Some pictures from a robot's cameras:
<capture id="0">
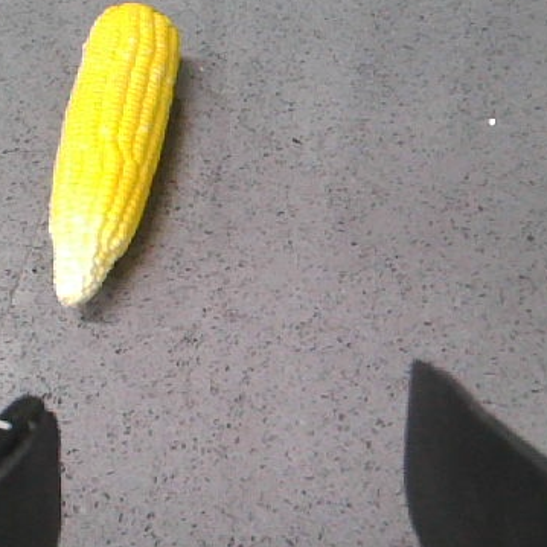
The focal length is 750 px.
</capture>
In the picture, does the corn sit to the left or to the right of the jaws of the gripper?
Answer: left
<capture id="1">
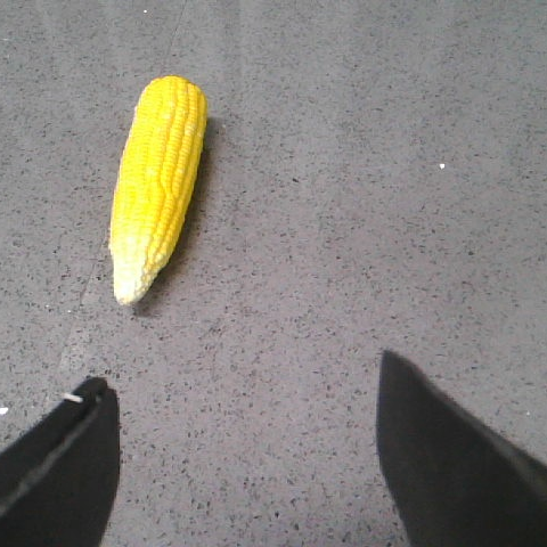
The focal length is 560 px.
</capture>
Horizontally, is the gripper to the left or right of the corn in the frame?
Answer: right
